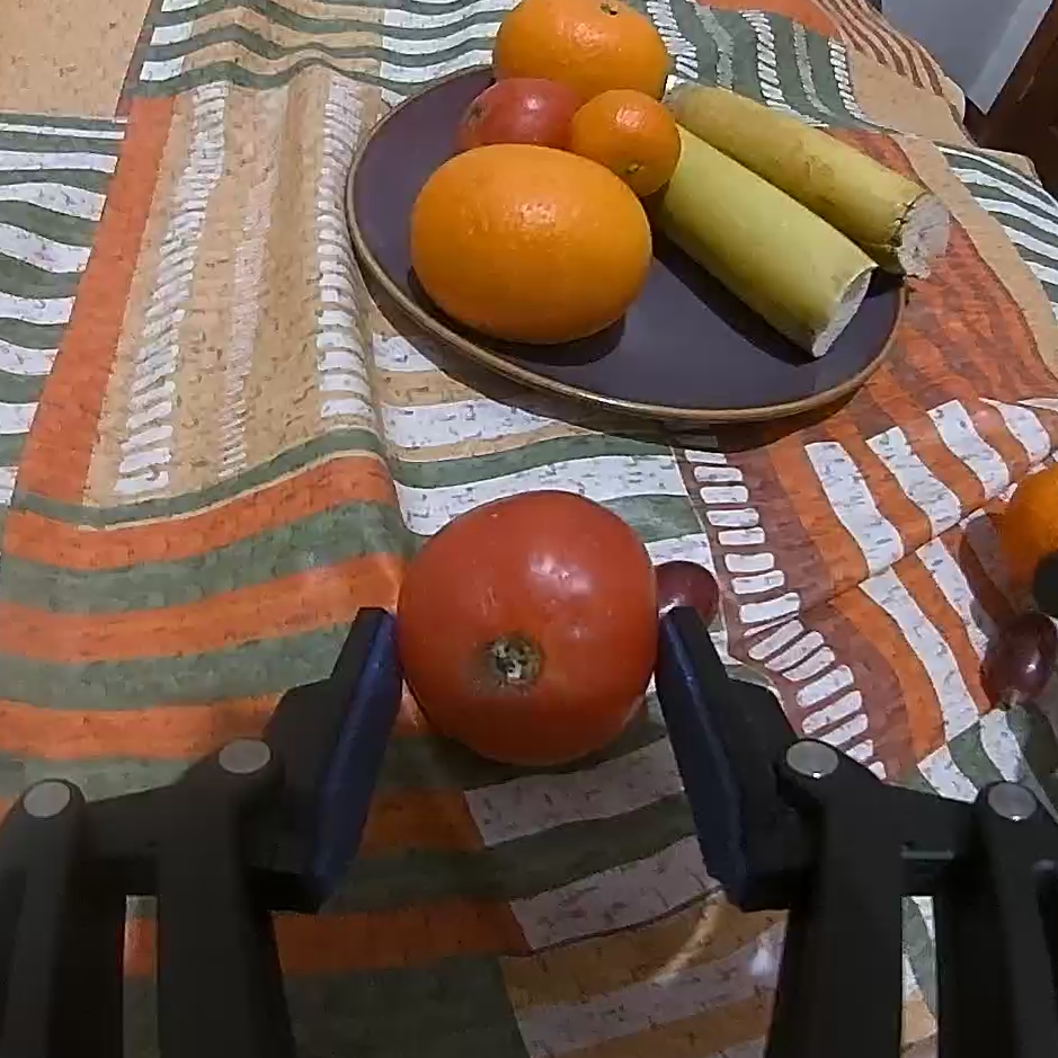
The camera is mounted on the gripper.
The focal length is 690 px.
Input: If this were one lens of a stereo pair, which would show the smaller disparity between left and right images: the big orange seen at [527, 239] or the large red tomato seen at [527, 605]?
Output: the big orange
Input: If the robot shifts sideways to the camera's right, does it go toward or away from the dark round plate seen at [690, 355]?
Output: toward
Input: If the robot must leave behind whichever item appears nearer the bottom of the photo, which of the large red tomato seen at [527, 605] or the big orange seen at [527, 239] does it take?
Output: the big orange
